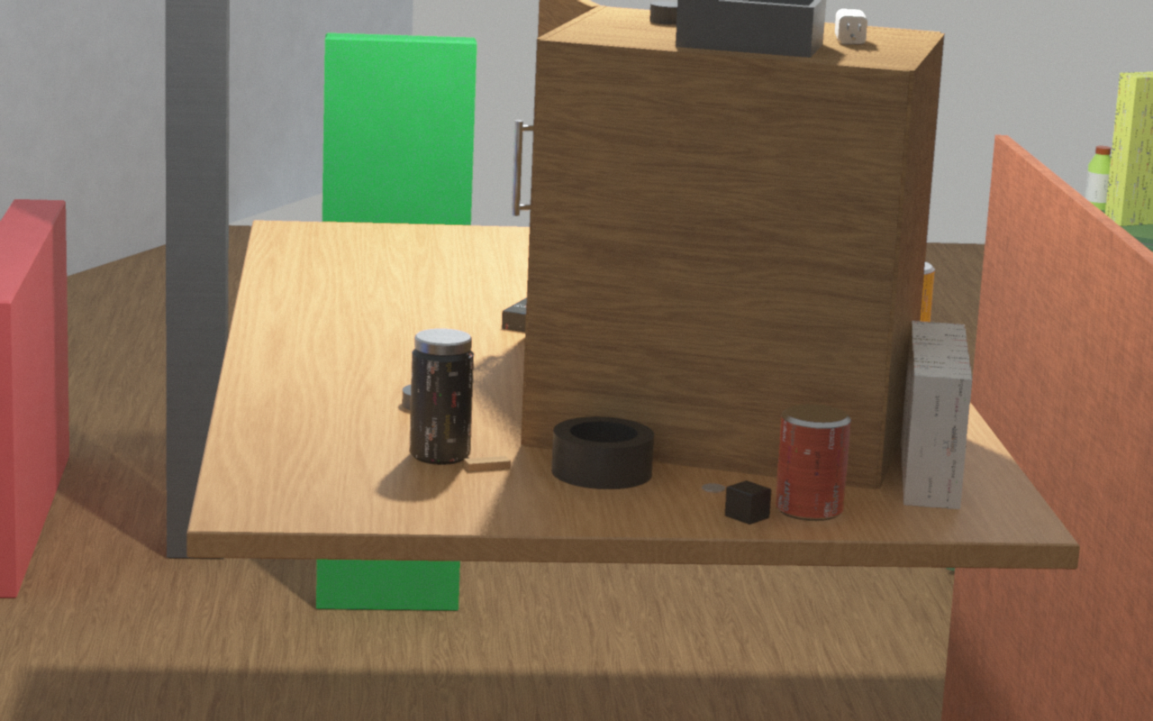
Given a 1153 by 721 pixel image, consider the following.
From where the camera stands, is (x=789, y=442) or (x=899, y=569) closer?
(x=789, y=442)

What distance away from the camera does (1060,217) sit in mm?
3554

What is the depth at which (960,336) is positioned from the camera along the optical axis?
9.288 feet

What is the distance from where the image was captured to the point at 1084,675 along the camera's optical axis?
339.0cm

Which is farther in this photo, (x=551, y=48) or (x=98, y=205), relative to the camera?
(x=98, y=205)

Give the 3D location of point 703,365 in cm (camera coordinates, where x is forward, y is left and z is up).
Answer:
(277.4, -14.2, -0.6)

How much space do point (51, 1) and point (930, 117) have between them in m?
4.20

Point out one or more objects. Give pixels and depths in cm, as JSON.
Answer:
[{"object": "plug", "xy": [851, 27], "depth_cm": 278.1}]

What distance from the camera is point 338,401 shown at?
2.99m

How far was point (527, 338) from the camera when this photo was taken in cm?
282.3

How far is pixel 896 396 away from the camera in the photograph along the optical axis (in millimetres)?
2827

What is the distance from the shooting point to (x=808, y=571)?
16.101 ft

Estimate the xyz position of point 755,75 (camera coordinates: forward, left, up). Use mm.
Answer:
(2674, -192, 307)

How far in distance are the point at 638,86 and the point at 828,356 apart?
1.189 ft

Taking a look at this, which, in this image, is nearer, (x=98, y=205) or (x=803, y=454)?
(x=803, y=454)

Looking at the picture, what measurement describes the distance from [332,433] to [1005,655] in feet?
4.52

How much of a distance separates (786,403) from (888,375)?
11.8cm

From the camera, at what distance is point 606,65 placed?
271.2 centimetres
